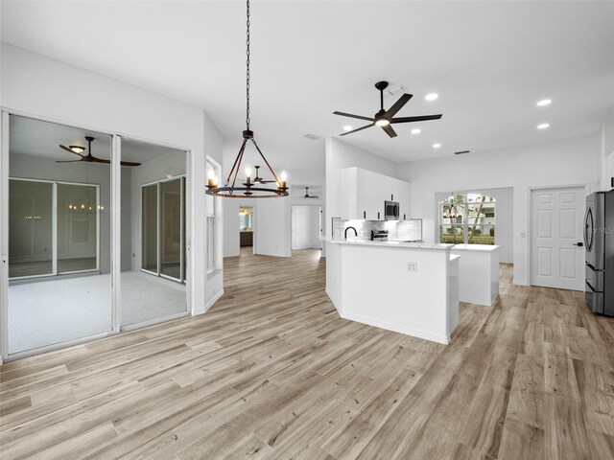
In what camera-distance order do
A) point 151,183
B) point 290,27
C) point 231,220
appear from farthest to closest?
point 231,220
point 151,183
point 290,27

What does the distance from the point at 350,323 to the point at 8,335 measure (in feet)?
11.8

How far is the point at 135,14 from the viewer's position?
2.27 metres

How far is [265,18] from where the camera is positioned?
231 centimetres

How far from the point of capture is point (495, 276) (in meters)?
4.83

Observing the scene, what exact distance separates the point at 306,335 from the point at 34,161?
11.3 feet

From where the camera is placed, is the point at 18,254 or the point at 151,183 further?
the point at 151,183

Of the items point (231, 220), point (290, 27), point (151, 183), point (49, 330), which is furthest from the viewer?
point (231, 220)

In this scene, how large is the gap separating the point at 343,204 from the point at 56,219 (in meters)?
4.36

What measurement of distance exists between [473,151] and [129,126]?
6.87 metres

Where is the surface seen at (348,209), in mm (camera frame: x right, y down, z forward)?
(829, -410, 5551)

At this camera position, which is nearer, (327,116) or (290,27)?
(290,27)

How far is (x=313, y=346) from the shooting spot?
296 centimetres

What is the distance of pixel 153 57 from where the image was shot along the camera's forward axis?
2840 millimetres

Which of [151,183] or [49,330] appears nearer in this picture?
[49,330]

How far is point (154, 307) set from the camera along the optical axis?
401cm

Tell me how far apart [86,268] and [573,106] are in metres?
6.89

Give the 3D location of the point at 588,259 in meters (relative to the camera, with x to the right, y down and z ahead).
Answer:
(4.49, 0.47, 4.46)

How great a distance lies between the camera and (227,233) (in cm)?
1049

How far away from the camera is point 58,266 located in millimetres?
3170

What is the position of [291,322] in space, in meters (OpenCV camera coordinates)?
(-0.21, 1.22, 3.67)

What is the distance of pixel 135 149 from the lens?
359 centimetres

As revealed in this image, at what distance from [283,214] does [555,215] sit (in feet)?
25.1
